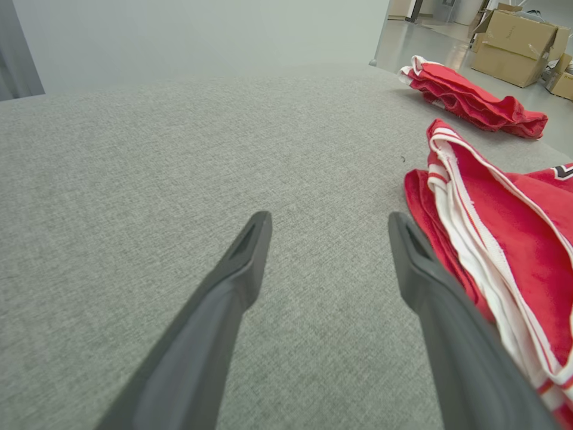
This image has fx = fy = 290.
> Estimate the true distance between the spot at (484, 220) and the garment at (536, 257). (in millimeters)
34 millimetres
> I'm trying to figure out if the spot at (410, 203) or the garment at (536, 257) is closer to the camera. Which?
the garment at (536, 257)
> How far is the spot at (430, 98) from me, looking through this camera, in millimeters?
354 millimetres
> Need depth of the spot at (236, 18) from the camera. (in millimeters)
631 millimetres
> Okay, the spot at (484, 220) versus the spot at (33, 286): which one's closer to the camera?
the spot at (33, 286)
